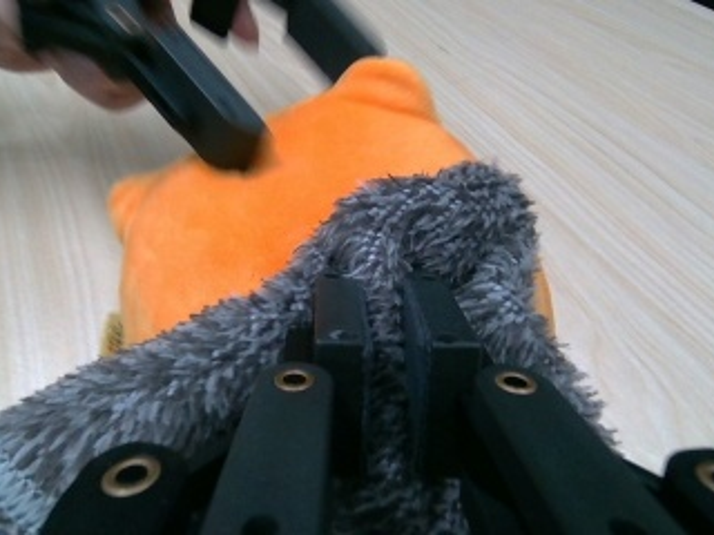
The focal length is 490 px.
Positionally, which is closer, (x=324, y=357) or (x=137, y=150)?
(x=324, y=357)

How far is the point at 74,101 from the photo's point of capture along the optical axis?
0.310 metres

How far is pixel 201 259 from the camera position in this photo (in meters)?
0.142

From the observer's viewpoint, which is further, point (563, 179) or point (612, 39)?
point (612, 39)

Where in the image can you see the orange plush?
(224, 224)

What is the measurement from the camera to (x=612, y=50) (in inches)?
15.45

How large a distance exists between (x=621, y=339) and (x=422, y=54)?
0.845 ft

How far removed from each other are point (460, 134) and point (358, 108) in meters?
0.168

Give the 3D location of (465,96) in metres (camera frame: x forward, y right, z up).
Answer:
(0.338, 0.074, 0.117)

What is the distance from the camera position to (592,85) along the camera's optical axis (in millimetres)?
356

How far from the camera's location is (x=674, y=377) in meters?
0.208

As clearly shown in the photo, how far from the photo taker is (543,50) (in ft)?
1.271

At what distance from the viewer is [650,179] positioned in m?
0.292

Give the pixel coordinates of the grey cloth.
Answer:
[190, 377]

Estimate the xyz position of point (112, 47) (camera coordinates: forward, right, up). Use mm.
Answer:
(122, -64, 57)

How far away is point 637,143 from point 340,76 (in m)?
0.231

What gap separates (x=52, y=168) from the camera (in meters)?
0.268

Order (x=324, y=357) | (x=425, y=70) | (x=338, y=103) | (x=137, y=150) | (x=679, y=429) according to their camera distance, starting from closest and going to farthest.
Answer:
(x=324, y=357) → (x=338, y=103) → (x=679, y=429) → (x=137, y=150) → (x=425, y=70)

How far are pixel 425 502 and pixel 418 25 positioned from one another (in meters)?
0.406
